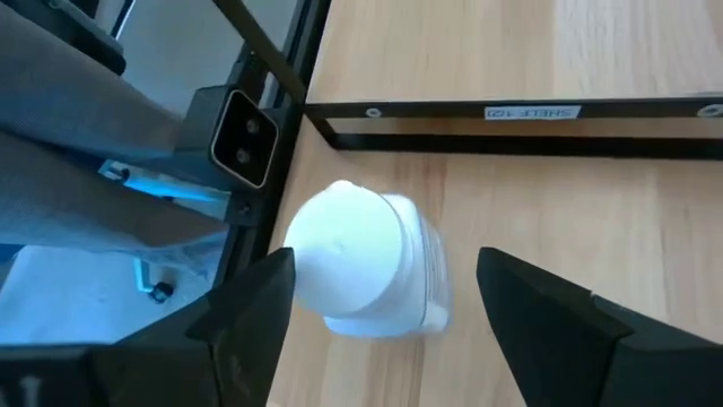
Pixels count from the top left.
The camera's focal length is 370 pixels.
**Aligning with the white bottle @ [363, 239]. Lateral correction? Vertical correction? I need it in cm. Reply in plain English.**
Approximately 1.0cm to the left and 0.9cm up.

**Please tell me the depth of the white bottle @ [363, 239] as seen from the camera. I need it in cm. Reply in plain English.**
That's 10.3cm.

